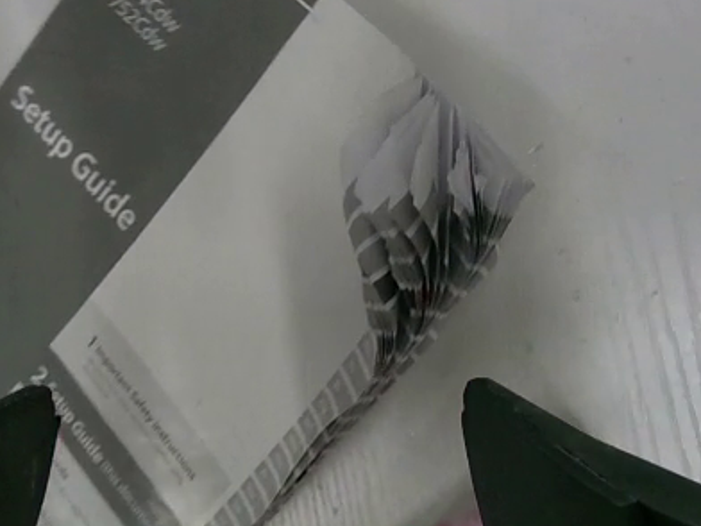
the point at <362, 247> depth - 17.0cm
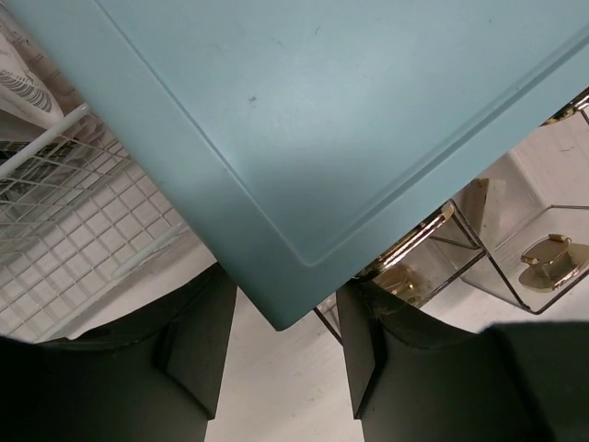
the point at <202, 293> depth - 10.3cm
